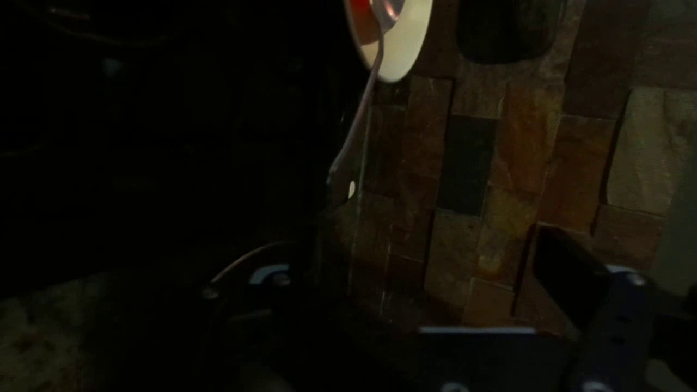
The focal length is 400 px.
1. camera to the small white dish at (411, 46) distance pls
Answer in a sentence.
That's 0.233 meters.
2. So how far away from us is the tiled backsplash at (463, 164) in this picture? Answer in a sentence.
I'd estimate 0.399 meters.
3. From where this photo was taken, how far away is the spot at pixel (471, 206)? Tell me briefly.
Around 0.401 meters.
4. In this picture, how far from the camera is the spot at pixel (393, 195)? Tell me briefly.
Maybe 0.442 meters.
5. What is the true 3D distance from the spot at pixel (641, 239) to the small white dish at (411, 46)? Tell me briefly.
Best guess: 0.264 meters.
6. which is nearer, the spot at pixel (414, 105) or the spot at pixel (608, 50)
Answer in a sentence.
The spot at pixel (608, 50) is closer to the camera.
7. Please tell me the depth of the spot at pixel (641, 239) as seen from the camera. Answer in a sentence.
It's about 0.337 meters away.
